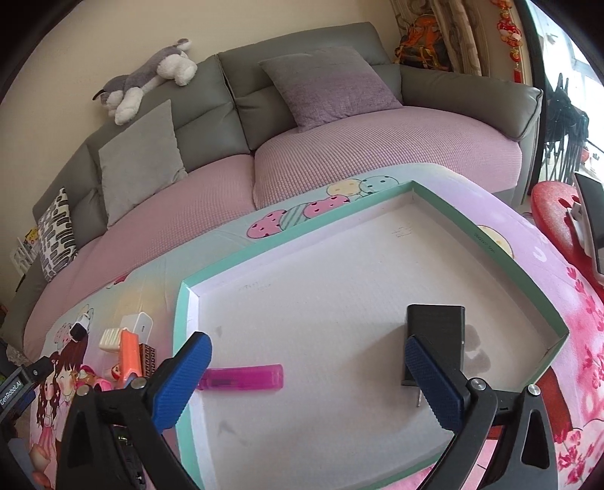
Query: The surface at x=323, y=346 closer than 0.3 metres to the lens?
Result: yes
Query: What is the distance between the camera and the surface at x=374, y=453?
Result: around 0.11 metres
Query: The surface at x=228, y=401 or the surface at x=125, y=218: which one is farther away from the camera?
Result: the surface at x=125, y=218
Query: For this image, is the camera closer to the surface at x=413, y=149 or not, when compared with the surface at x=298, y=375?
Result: no
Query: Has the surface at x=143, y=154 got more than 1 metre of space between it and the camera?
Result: no
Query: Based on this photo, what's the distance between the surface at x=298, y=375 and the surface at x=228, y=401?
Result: around 0.06 metres
